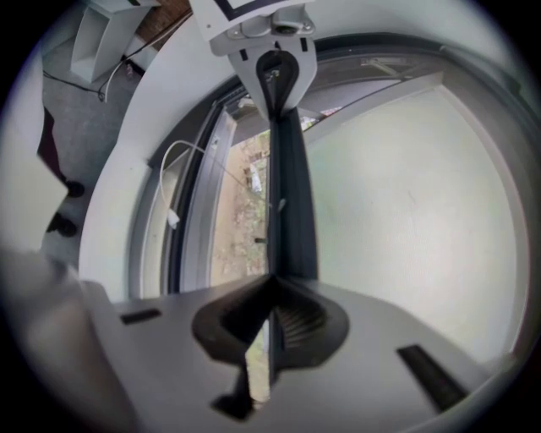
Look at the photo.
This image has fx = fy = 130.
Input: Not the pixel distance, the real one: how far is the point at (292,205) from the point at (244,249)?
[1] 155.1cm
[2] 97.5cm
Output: [1]
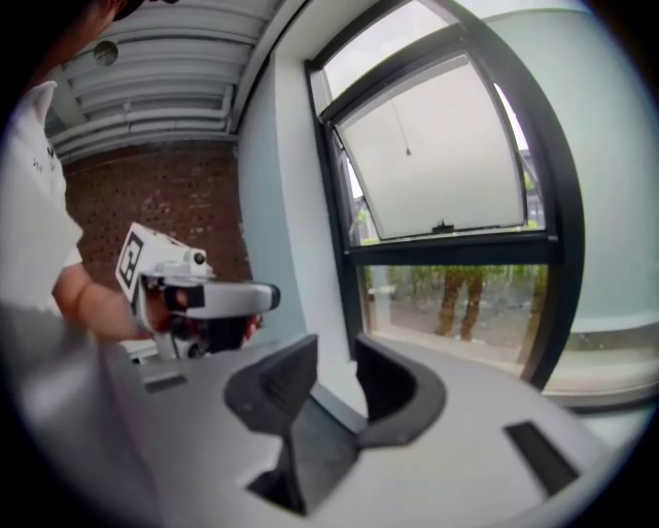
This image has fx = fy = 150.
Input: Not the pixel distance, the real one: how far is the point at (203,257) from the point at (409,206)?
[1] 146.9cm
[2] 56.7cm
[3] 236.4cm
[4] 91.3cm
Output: [4]
